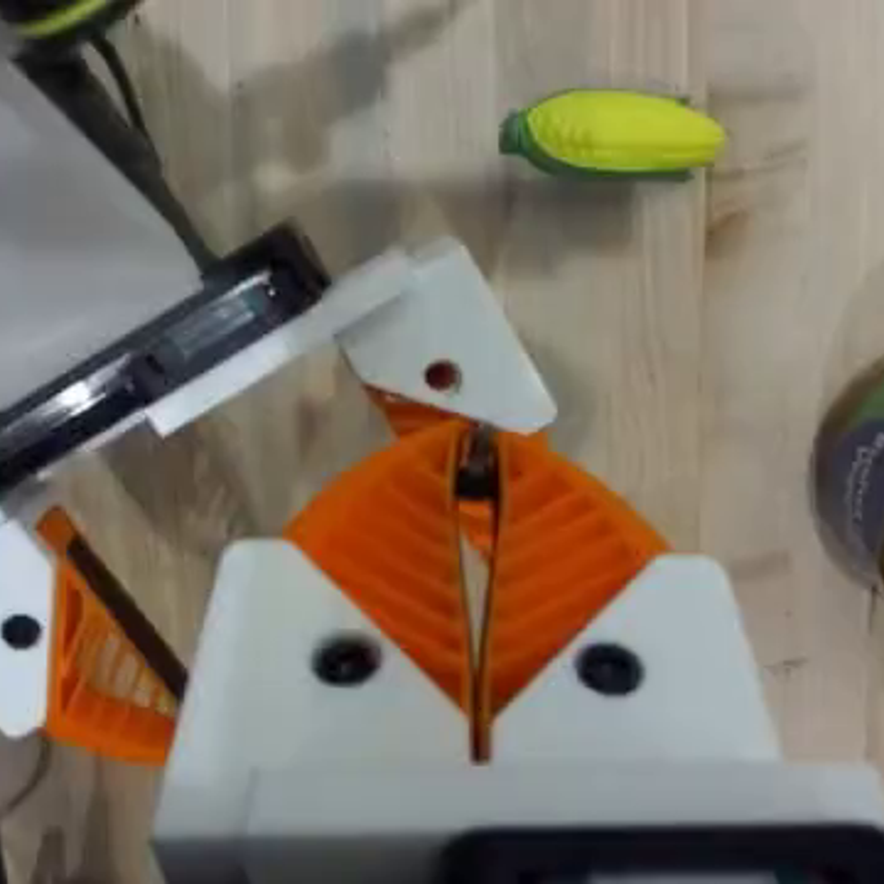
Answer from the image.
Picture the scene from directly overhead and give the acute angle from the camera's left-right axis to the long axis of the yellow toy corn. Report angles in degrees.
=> 2
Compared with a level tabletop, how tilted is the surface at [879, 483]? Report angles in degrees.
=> 83
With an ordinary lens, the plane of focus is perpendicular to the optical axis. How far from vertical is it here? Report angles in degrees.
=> 75
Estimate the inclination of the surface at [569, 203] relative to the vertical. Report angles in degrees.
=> 90
